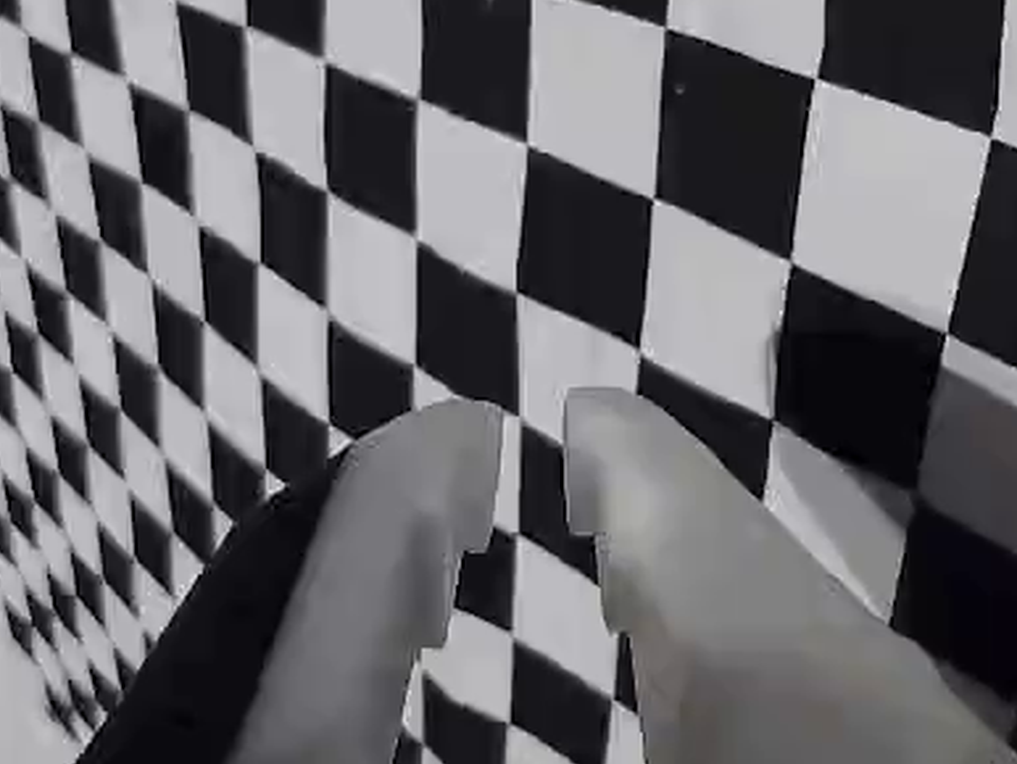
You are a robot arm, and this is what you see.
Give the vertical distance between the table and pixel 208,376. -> roughly 0.0 centimeters
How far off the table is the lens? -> roughly 11.6 centimeters
